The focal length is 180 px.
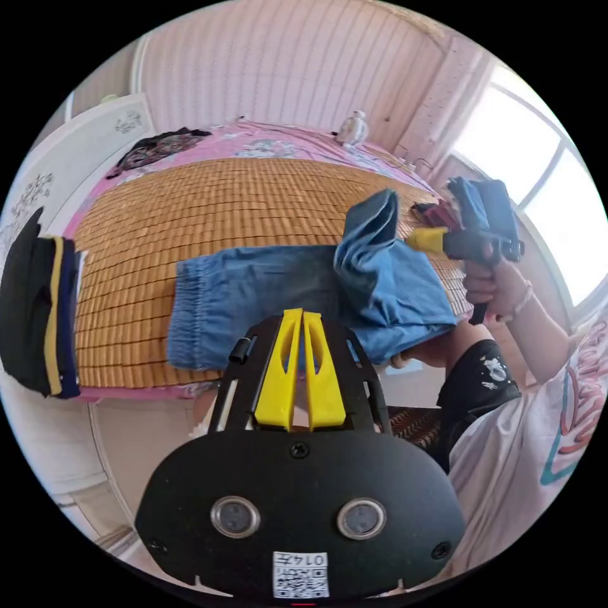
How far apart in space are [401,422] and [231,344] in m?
0.509

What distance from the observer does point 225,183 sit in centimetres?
49.0

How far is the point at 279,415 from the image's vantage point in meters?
0.061

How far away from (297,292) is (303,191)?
0.450 metres

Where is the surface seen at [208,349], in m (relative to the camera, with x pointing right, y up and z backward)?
(-0.144, -0.058, -0.236)

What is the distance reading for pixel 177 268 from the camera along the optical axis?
27.1cm

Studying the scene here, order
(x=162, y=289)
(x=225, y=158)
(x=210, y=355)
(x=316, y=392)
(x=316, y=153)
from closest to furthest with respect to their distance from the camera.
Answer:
1. (x=316, y=392)
2. (x=210, y=355)
3. (x=162, y=289)
4. (x=225, y=158)
5. (x=316, y=153)

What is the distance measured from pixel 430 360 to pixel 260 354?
71.8cm

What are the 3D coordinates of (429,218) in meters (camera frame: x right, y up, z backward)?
(0.546, 0.404, -0.612)

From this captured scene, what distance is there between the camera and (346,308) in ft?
1.059

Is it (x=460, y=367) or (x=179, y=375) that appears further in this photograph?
(x=460, y=367)

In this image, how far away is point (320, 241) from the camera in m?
0.440

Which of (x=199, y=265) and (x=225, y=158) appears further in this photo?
(x=225, y=158)

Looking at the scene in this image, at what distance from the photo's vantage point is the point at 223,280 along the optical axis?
0.299 meters

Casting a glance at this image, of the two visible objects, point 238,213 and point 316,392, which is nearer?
point 316,392

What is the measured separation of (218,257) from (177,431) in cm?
83.7

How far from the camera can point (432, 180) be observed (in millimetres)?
1348

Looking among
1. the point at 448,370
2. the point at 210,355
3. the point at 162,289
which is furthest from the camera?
the point at 448,370

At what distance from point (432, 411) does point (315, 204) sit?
737 millimetres

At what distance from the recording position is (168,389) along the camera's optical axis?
0.793ft

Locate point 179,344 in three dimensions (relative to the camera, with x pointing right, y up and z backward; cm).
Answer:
(-18.9, -5.2, -22.4)

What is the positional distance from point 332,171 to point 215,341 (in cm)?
87.1

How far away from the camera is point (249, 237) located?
0.395 metres
